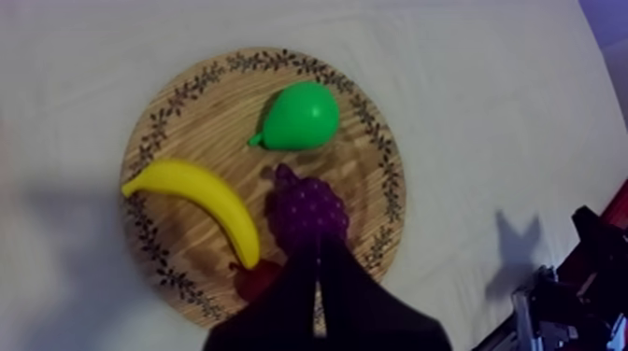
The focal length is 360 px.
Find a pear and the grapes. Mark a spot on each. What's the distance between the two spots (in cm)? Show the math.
Pear: at (300, 117), depth ≈ 36.6 cm
Grapes: at (306, 210), depth ≈ 35.9 cm
Difference across the image ≈ 9.5 cm
Depth difference = 36.6 - 35.9 = 0.7 cm
Straight-line distance = √(difference across the image² + depth difference²) = √(9.5² + 0.7²) = 9.5 cm
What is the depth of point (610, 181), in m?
0.66
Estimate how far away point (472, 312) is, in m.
0.47
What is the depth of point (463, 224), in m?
0.48
